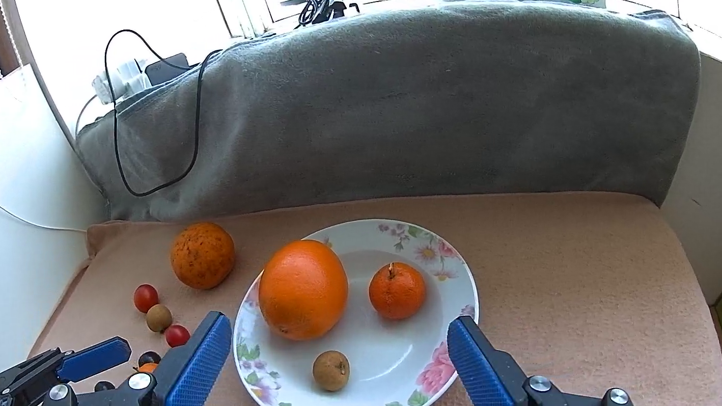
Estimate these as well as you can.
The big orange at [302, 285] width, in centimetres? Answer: Maybe 6.2 centimetres.
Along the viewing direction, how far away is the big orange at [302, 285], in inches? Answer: Looks like 7.8 inches.
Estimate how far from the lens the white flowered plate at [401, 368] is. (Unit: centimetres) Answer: The camera is 19.0 centimetres from the white flowered plate at [401, 368].
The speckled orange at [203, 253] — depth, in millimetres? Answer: It's roughly 286 millimetres from the lens.
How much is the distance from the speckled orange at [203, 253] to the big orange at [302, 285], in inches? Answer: Around 5.5 inches, point to point.
